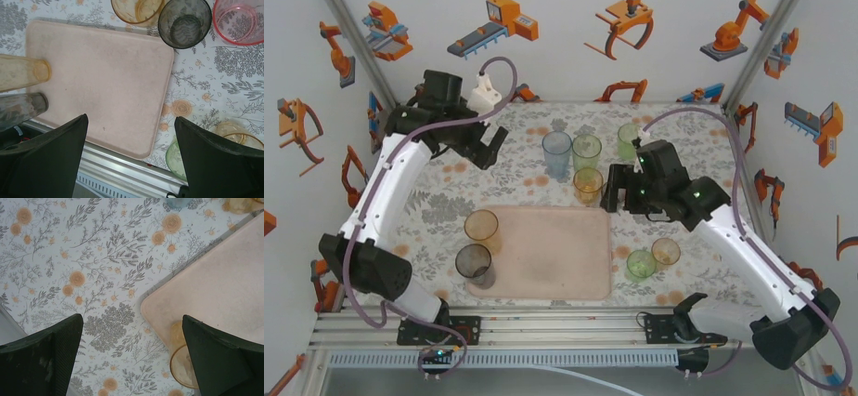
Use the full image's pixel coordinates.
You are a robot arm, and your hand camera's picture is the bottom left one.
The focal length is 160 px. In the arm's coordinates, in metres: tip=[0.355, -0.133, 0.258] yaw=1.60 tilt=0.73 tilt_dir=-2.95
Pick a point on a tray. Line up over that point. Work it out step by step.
Tray: pixel (222, 280)
Spot straight below the gripper: (148, 289)
Offset right in the picture ≈ 0.168 m
Offset up in the picture ≈ 0.023 m
Picture right, in the arm's axes = (cos(yaw), sin(yaw)) = (cos(1.60), sin(1.60)) = (-0.029, 1.000)
Picture up, in the arm's axes = (-sin(yaw), cos(yaw)) = (-1.000, -0.029)
Move = offset right * picture right + offset up * picture up = 0.168 * (-0.029, 1.000) + 0.023 * (-1.000, -0.029) = (-0.028, 0.167) m
Target = tip + move = (0.355, -0.133) + (-0.028, 0.167) = (0.327, 0.034) m
Distance to move = sqrt((-0.028)^2 + 0.167^2) = 0.169 m
Lined up to begin with (within 0.02 m)? 0.169 >= 0.02, so no
